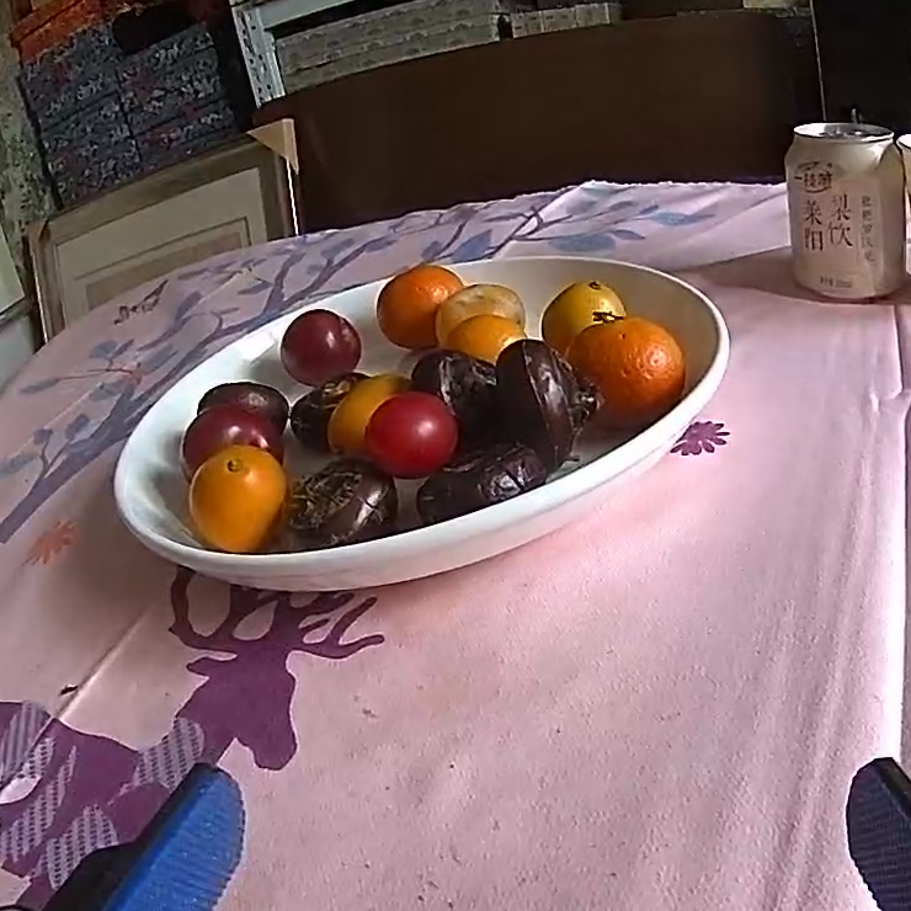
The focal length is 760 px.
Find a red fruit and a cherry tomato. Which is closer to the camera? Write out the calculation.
Red fruit: pixel (320, 347), depth ≈ 34.4 cm
Cherry tomato: pixel (409, 436), depth ≈ 24.0 cm
Depths: 24.0 < 34.4
Closer to the camera: cherry tomato
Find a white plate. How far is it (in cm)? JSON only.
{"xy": [149, 486], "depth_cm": 27.7}
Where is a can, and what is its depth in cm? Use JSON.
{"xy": [840, 169], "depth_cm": 32.2}
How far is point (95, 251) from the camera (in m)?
1.21
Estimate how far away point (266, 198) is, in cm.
113.2
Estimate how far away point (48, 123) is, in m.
1.18
